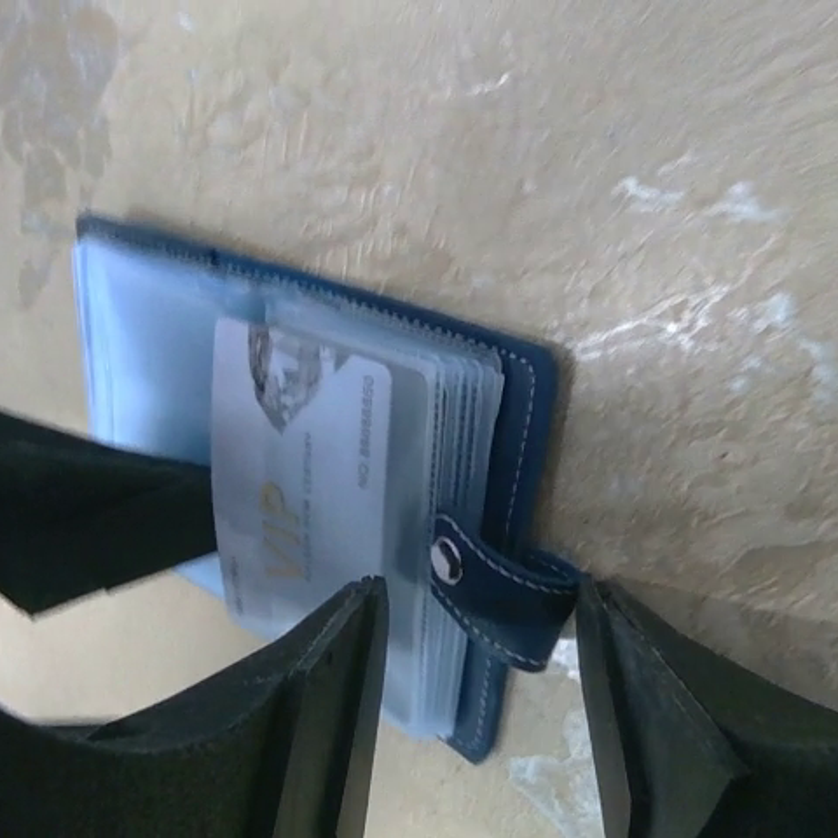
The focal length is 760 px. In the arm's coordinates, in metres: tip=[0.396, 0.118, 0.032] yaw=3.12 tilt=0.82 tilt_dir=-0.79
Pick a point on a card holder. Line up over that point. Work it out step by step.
Card holder: pixel (501, 583)
Where the gripper would land: (489, 560)
Error right in the picture ≈ 0.003 m
Error up in the picture ≈ -0.004 m
Picture right, in the arm's axes = (cos(yaw), sin(yaw)) = (cos(3.12), sin(3.12)) = (-1.000, 0.022)
Picture up, in the arm's axes = (-sin(yaw), cos(yaw)) = (-0.022, -1.000)
Move = error right * picture right + error up * picture up = 0.003 * (-1.000, 0.022) + (-0.004) * (-0.022, -1.000) = (-0.003, 0.004) m
Target = tip + move = (0.396, 0.118) + (-0.003, 0.004) = (0.393, 0.122) m
Length of the move = sqrt((-0.003)^2 + 0.004^2) = 0.005 m
Lined up to begin with (within 0.02 m)? 0.005 < 0.02, so yes
